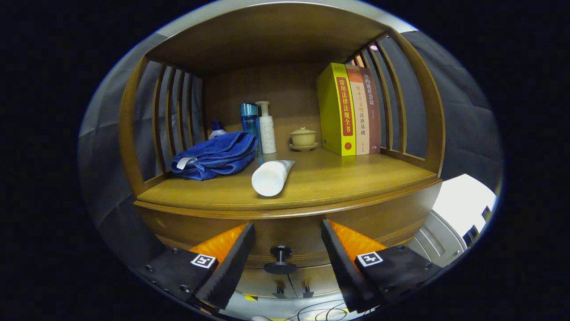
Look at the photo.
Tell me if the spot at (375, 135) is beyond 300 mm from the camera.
Yes
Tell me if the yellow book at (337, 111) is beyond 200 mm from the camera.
Yes
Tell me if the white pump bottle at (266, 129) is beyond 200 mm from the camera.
Yes
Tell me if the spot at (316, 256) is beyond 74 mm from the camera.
Yes
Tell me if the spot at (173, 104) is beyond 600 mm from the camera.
No
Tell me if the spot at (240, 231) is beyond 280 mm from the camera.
No
